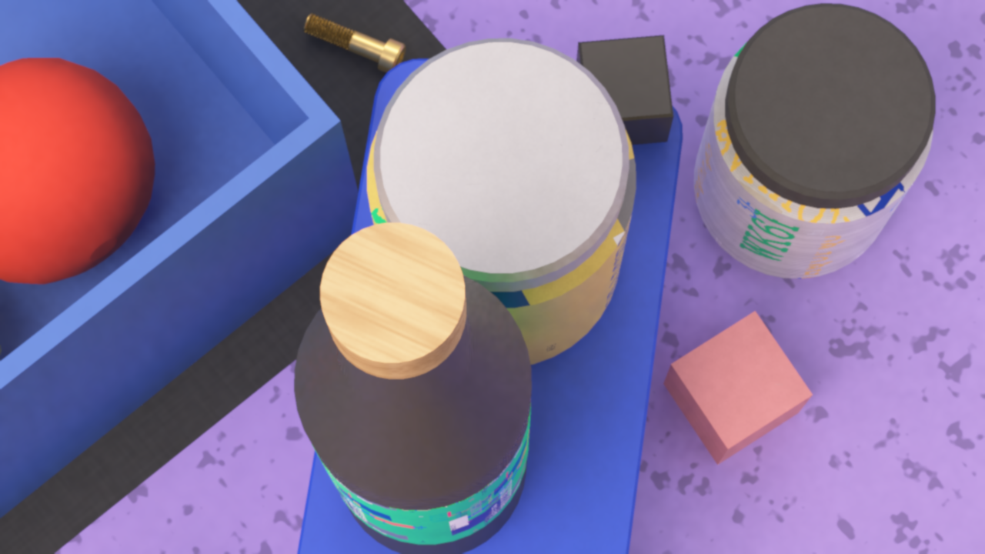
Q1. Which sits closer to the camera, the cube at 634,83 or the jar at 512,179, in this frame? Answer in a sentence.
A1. Between the cube at 634,83 and the jar at 512,179, the one more in the foreground is the jar.

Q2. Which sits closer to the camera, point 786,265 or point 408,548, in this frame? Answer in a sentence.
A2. Between point 786,265 and point 408,548, the one more in the foreground is point 408,548.

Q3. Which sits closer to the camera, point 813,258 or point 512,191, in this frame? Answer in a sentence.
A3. Between point 813,258 and point 512,191, the one more in the foreground is point 512,191.

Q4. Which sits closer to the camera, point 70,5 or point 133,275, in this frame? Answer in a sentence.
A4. Between point 70,5 and point 133,275, the one more in the foreground is point 133,275.

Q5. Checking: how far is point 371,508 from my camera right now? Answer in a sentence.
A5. Point 371,508 lies at roughly 541mm from the camera.

